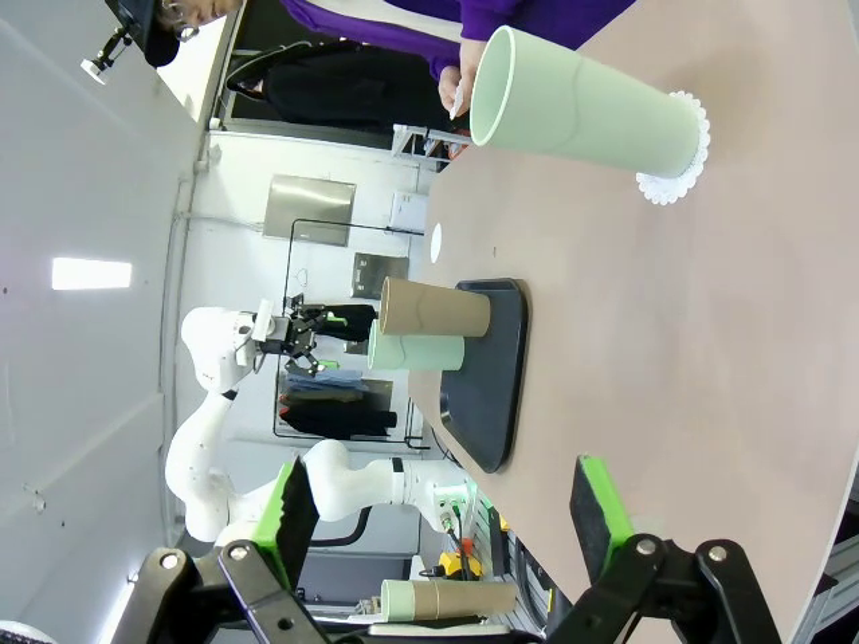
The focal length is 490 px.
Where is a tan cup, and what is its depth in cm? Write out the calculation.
Pixel: (416, 309)
Edge pixels: (382, 305), (489, 316)
Size in the image = sqrt((489 - 382)^2 + (316 - 305)^2) = 108 px
Actual size ≈ 16.0 cm
Distance from the camera = focal length * actual size / size in the image = 490 * 16.0 / 108 = 72.6 cm
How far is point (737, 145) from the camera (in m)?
0.268
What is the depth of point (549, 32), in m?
0.664
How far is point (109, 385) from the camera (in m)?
2.836
